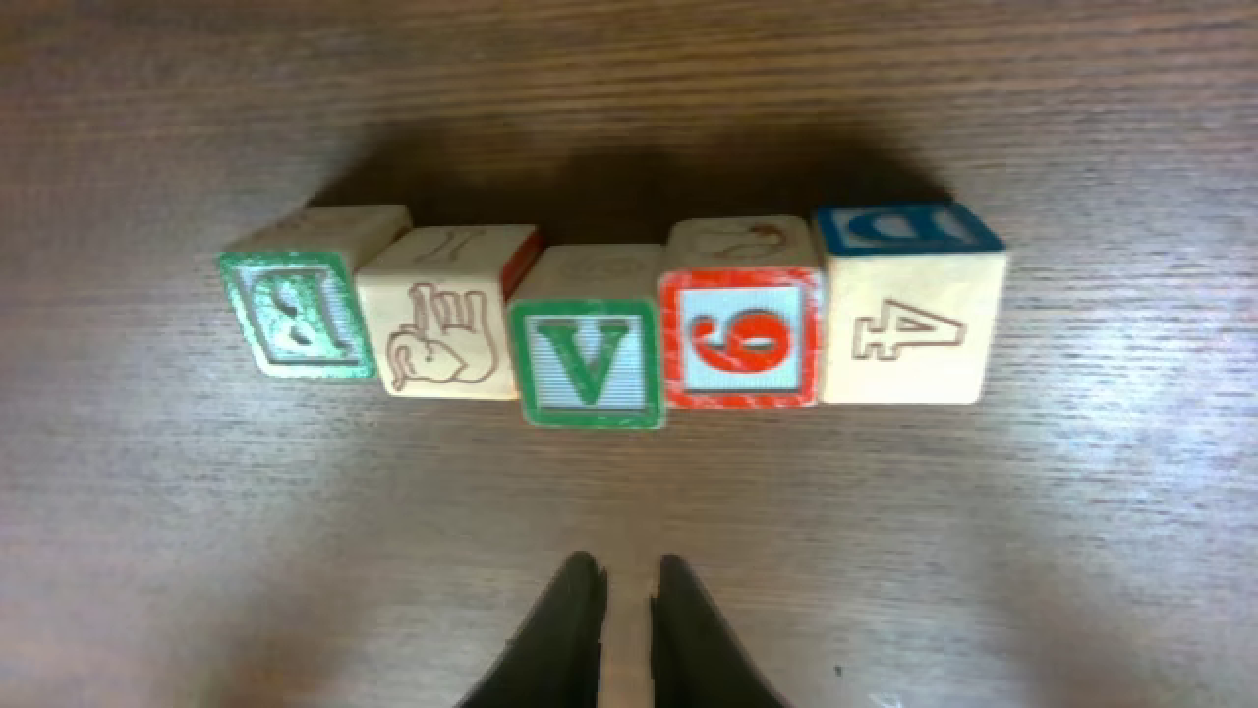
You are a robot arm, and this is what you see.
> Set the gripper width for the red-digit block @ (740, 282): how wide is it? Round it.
~3 centimeters.
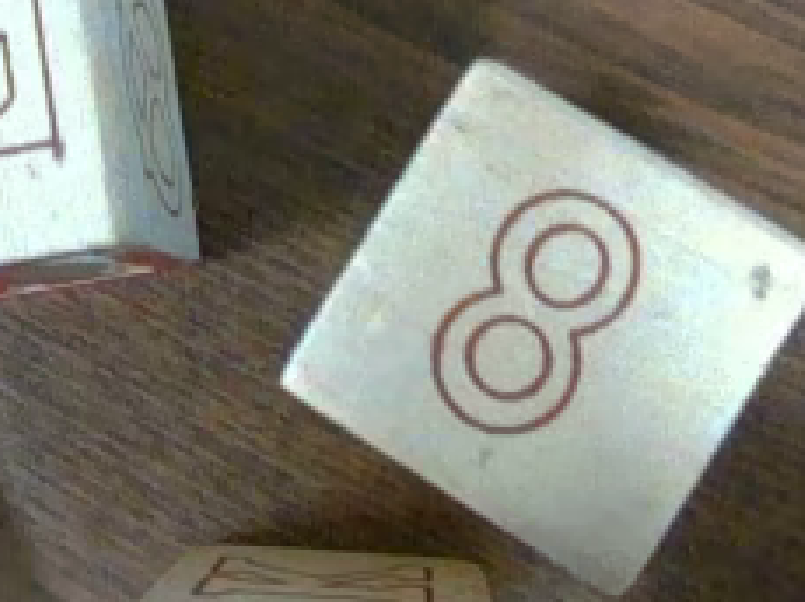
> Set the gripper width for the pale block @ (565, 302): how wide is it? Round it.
~3 centimeters.
